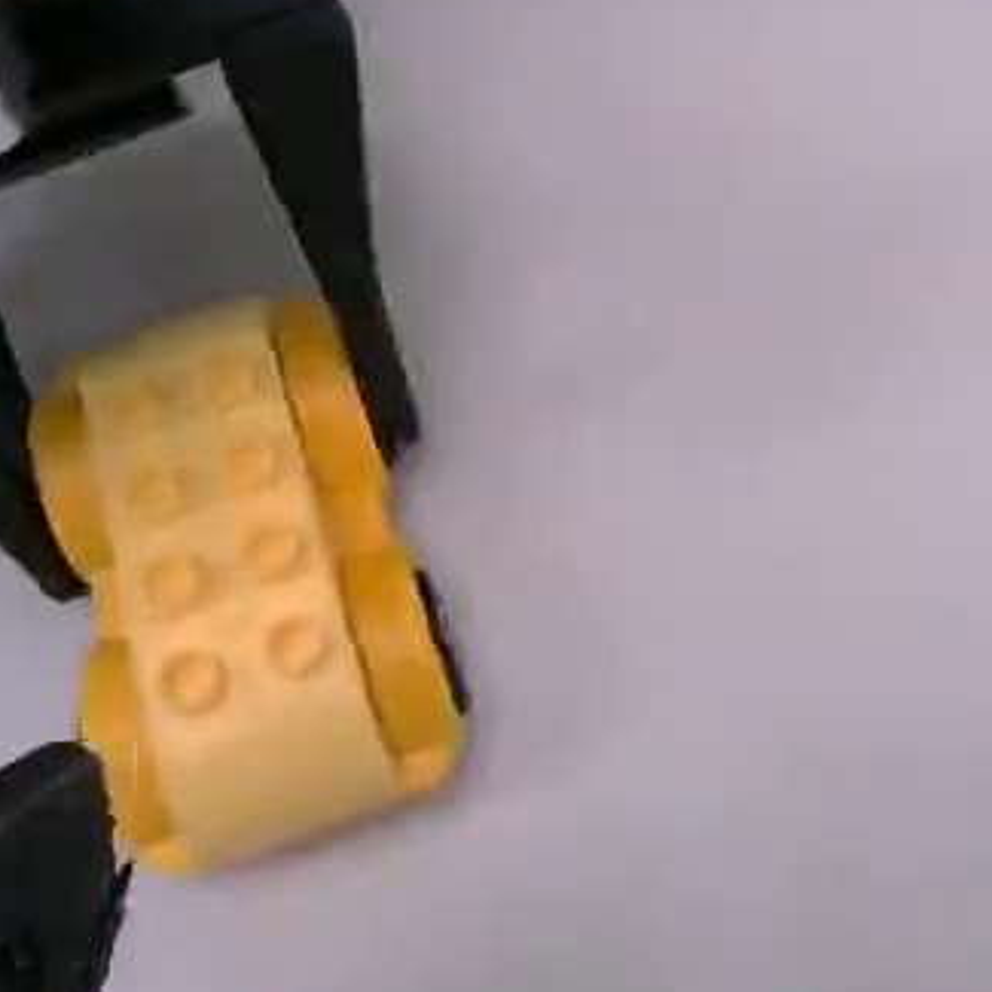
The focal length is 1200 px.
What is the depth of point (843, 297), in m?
0.262
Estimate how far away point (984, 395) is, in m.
0.254
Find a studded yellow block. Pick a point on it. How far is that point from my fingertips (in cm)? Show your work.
Where the fingertips would meet: at (687, 804), depth ≈ 9.5 cm
Studded yellow block: at (270, 700), depth ≈ 18.1 cm
Forward = object depth - fingertip depth = 18.1 - 9.5 = 8.6 cm
Right of the fingertips ≈ -6.3 cm
Down from the fingertips ≈ 1.6 cm
Distance = sqrt(forward^2 + right^2 + down^2) = sqrt(8.6^2 + (-6.3)^2 + 1.6^2) = 10.8 cm
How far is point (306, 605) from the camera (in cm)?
18.8
